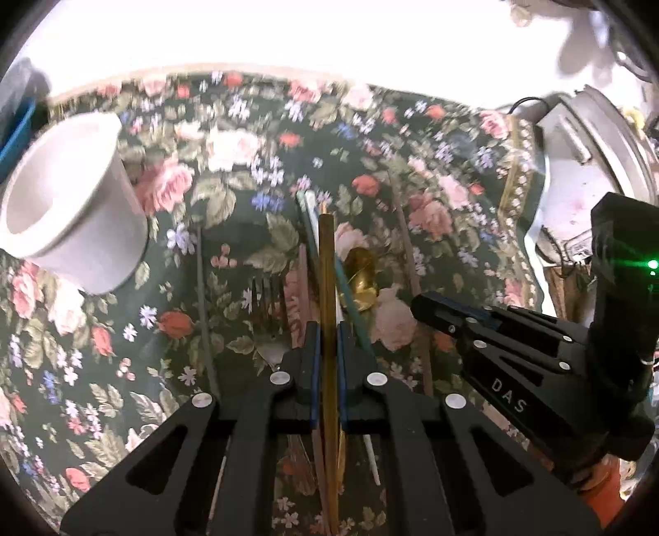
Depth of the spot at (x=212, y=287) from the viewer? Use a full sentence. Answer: The depth at the spot at (x=212, y=287) is 158 mm.
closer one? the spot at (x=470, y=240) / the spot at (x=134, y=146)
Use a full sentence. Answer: Comparing the spot at (x=470, y=240) and the spot at (x=134, y=146), the smaller distance from the camera belongs to the spot at (x=134, y=146).
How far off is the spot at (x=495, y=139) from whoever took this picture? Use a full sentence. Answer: From where the picture was taken, the spot at (x=495, y=139) is about 256 mm away.
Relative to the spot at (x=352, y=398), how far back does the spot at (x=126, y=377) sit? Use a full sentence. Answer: The spot at (x=126, y=377) sits deeper in the scene than the spot at (x=352, y=398), by 47 mm.
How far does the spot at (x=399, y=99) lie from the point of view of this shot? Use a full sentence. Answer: The estimated depth of the spot at (x=399, y=99) from the camera is 267 mm.
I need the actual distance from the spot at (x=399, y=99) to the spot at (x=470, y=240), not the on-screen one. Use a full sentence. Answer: Taking depth into account, the spot at (x=399, y=99) and the spot at (x=470, y=240) are 199 mm apart.
